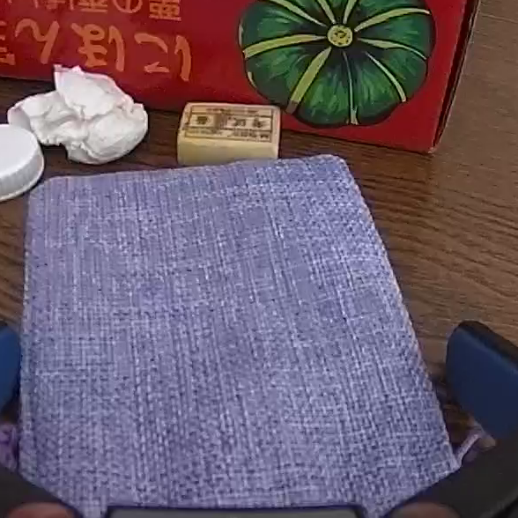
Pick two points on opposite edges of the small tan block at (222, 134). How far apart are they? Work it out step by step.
Real size: about 3.2 cm
Opposite edges: (177, 134), (279, 134)
Size in pixels = 279 - 177 = 102 px
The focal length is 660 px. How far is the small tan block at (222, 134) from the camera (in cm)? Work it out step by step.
Distance from the camera = focal length * real size / size in pixels = 660 * 3.2 / 102 = 20.7 cm
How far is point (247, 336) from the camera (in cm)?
14.0
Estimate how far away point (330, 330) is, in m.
0.14
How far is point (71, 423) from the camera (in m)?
0.12
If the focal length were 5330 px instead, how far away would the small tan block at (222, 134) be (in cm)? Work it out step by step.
Distance from the camera = focal length * real size / size in pixels = 5330 * 3.2 / 102 = 167.2 cm
